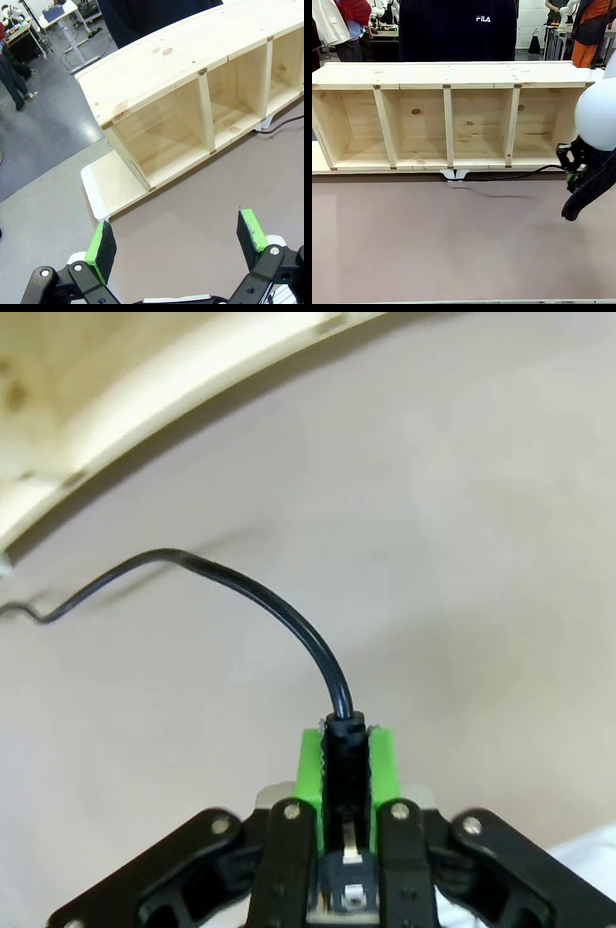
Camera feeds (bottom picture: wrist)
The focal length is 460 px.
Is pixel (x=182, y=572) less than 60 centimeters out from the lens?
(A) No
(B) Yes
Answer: (B)
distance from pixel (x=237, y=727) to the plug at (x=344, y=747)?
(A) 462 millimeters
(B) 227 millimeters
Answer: (B)
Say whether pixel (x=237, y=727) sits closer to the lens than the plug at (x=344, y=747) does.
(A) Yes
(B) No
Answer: (B)
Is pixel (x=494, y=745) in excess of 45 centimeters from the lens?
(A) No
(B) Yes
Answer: (A)
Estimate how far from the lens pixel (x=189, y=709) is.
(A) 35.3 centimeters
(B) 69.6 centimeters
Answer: (A)
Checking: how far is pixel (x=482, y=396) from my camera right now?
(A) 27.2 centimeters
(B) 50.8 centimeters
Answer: (A)
